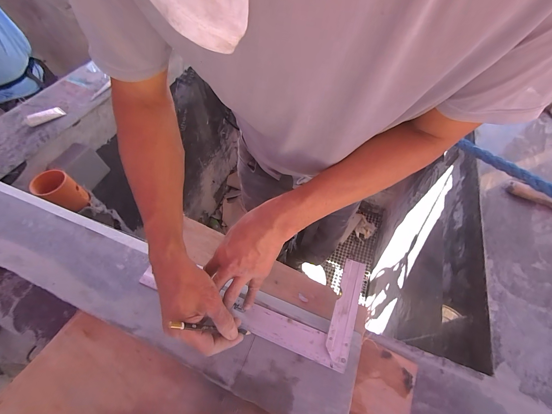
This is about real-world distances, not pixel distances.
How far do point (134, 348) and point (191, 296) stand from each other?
186 mm

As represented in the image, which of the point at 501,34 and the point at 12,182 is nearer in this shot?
the point at 501,34

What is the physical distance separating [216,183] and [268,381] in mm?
1663

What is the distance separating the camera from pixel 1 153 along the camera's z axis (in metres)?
0.648

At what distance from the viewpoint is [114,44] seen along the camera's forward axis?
0.243m

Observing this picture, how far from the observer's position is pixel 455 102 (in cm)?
22.6

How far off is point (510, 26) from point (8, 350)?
1390mm

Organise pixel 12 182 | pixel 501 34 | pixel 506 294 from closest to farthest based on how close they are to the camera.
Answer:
pixel 501 34 → pixel 506 294 → pixel 12 182

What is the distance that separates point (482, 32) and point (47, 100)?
109.2 centimetres

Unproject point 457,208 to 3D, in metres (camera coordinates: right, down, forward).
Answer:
(0.491, 0.005, 0.654)

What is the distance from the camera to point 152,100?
0.322 m

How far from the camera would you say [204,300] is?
304 millimetres

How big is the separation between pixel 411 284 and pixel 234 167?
5.050 feet

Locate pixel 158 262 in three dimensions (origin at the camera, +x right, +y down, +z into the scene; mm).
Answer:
(-150, 71, 308)

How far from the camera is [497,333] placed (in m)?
0.411

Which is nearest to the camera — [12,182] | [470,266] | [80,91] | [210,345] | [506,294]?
[210,345]

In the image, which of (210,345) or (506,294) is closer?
(210,345)

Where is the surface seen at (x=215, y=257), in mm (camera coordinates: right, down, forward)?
(-89, 74, 358)

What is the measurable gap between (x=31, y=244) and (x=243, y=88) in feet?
1.724

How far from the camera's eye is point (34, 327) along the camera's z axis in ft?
1.368

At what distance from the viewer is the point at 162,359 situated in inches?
14.67

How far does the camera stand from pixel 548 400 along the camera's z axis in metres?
0.361

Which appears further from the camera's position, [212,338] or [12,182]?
[12,182]
